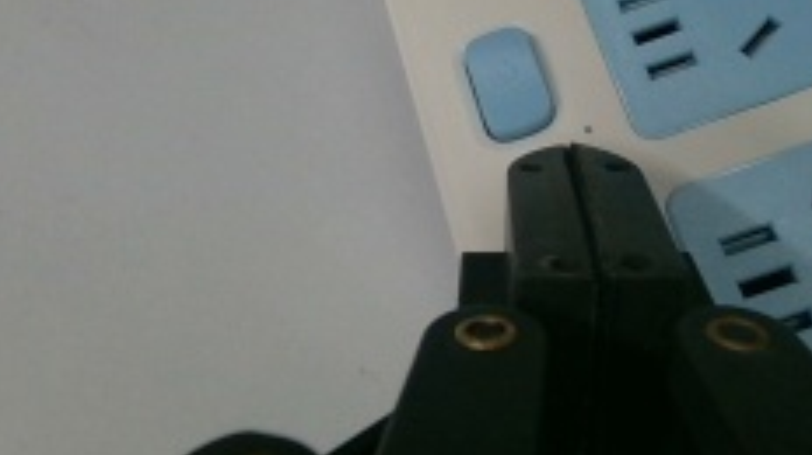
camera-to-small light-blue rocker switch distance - 120mm
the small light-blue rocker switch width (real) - 12mm
